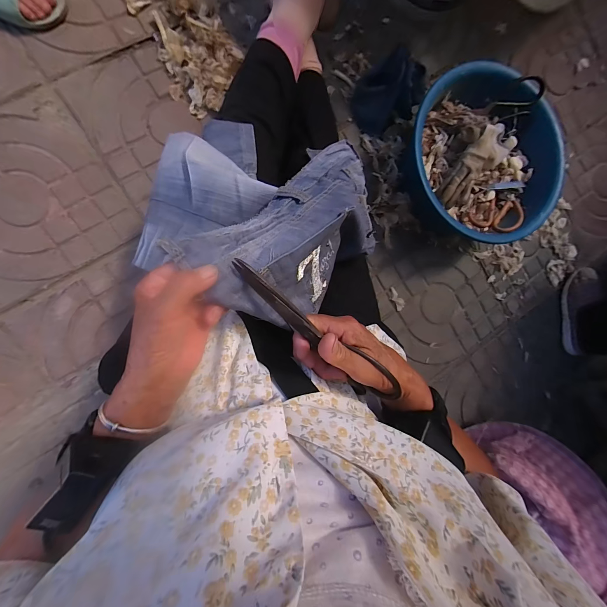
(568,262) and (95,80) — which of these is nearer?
(95,80)

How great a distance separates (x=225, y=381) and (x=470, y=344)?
60.3 centimetres

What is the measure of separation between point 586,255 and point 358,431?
0.879 m

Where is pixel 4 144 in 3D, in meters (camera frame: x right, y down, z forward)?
(-0.532, -0.283, 0.495)

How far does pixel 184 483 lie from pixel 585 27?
124.1 centimetres

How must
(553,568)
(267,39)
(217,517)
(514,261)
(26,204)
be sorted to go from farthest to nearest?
(514,261) → (26,204) → (267,39) → (553,568) → (217,517)

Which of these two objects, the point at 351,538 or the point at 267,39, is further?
the point at 267,39

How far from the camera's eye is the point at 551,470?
50.3 centimetres

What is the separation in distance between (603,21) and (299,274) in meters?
1.119

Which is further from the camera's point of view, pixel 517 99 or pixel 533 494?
pixel 517 99

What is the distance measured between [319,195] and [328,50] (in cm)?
51.3

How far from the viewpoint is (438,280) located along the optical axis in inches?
25.43

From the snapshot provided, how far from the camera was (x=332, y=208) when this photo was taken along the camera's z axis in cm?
29.1

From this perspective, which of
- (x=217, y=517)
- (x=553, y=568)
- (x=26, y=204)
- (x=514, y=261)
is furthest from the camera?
(x=514, y=261)

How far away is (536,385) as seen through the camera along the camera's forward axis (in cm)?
65.2

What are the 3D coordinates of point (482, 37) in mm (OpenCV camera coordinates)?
(427, -635, 664)

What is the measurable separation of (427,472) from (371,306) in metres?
0.222

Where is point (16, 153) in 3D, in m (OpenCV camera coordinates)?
(-0.513, -0.268, 0.497)

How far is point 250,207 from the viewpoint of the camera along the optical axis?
1.149 ft

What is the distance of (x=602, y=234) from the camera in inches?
28.33

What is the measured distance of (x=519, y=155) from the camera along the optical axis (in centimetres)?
59.2

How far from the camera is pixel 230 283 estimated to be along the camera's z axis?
0.244 meters

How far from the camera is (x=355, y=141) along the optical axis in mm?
609
